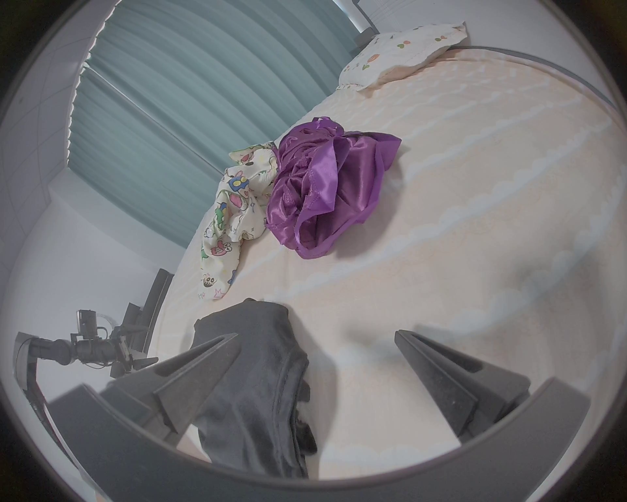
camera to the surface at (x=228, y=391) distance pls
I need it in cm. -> 13.4cm.
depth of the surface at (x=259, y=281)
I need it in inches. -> 9.8in.
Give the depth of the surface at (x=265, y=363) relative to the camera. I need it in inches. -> 4.9in.
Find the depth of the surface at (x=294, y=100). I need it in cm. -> 106.2cm.
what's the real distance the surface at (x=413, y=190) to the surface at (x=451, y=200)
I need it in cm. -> 4.1cm.
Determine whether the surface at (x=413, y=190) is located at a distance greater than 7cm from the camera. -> Yes.
